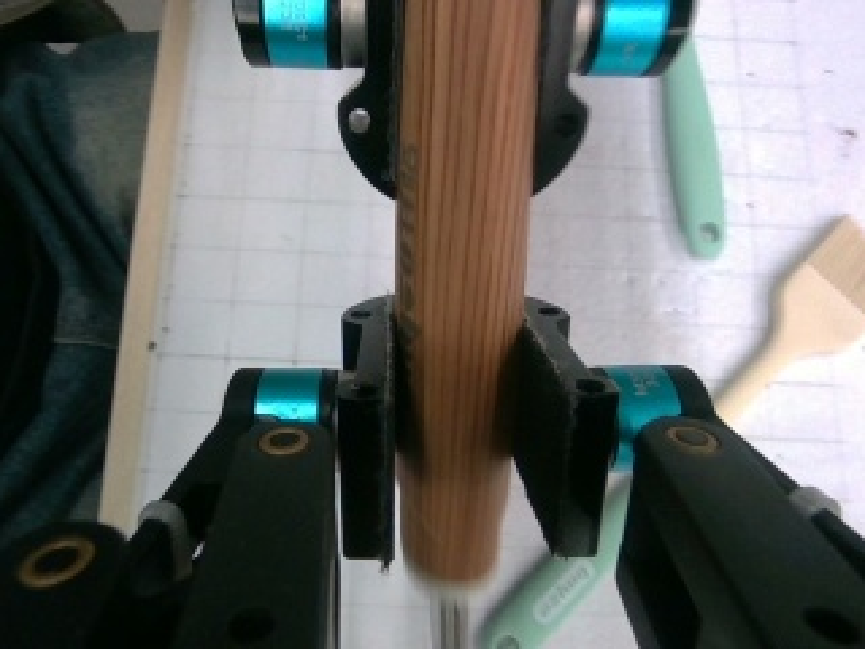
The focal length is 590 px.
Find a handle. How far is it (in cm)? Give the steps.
Location: (690, 128)
Opposite edges: (670, 153), (718, 146)
Apparent size = sqrt((718 - 670)^2 + (153 - 146)^2) = 49 px
Physical size ≈ 1.9 cm
Depth = focal length * physical size / apparent size = 590 * 1.9 / 49 = 22.9 cm
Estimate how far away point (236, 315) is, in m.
0.21
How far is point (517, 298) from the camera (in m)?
0.09
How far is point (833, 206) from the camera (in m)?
0.22
